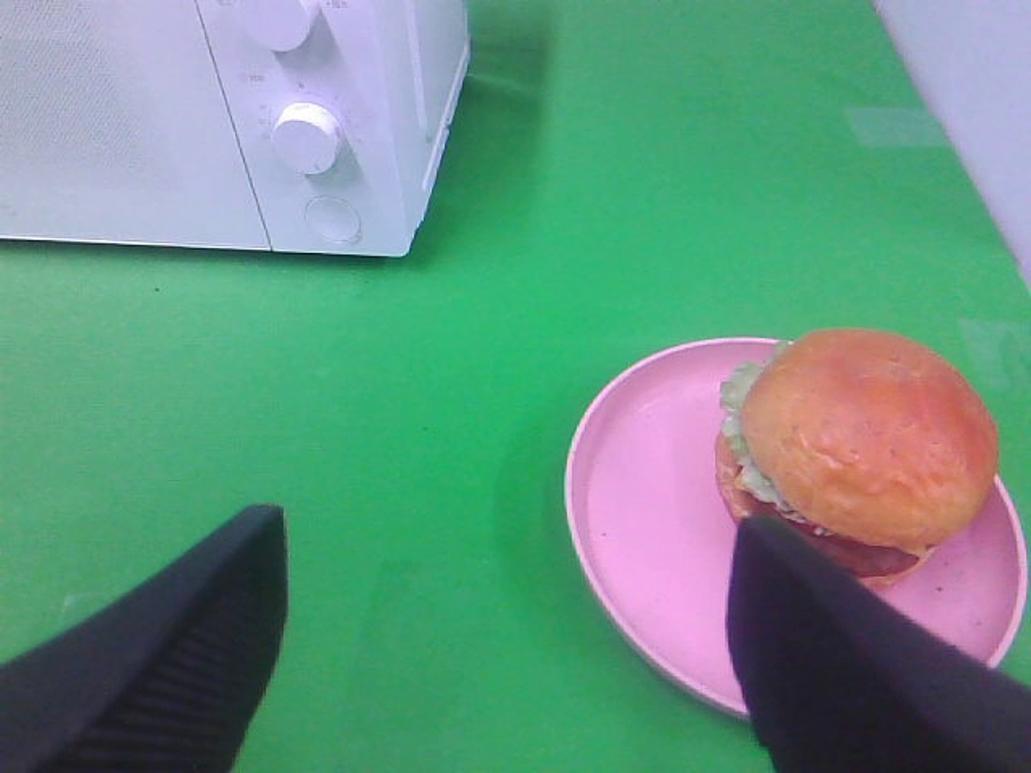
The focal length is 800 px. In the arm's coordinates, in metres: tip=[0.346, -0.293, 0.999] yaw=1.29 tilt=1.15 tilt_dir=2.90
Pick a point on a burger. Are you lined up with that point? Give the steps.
Burger: at (856, 442)
Where the gripper would land if it went straight down: below the image
Gap right in the image ~ 0.113 m
Gap up in the image ~ 0.116 m
Image right, in the arm's axes = (cos(yaw), sin(yaw)) = (cos(1.29), sin(1.29)) = (0.277, 0.961)
Image up, in the arm's axes = (-sin(yaw), cos(yaw)) = (-0.961, 0.277)
Move = gap right * image right + gap up * image up = 0.113 * (0.277, 0.961) + 0.116 * (-0.961, 0.277) = (-0.080, 0.141) m
Target = tip + move = (0.346, -0.293) + (-0.080, 0.141) = (0.266, -0.152) m
Length of the move = sqrt((-0.080)**2 + 0.141**2) = 0.162 m
Lined up (within 0.02 m)? 0.162 >= 0.02, so no
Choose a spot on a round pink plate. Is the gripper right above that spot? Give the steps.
Round pink plate: at (645, 501)
Where the gripper would land if it went straight down: below the image
Gap right in the image ~ 0.052 m
Gap up in the image ~ 0.172 m
Image right, in the arm's axes = (cos(yaw), sin(yaw)) = (cos(1.29), sin(1.29)) = (0.277, 0.961)
Image up, in the arm's axes = (-sin(yaw), cos(yaw)) = (-0.961, 0.277)
Move = gap right * image right + gap up * image up = 0.052 * (0.277, 0.961) + 0.172 * (-0.961, 0.277) = (-0.151, 0.098) m
Target = tip + move = (0.346, -0.293) + (-0.151, 0.098) = (0.195, -0.195) m
Length of the move = sqrt((-0.151)**2 + 0.098**2) = 0.180 m
Lined up (within 0.02 m)? 0.180 >= 0.02, so no
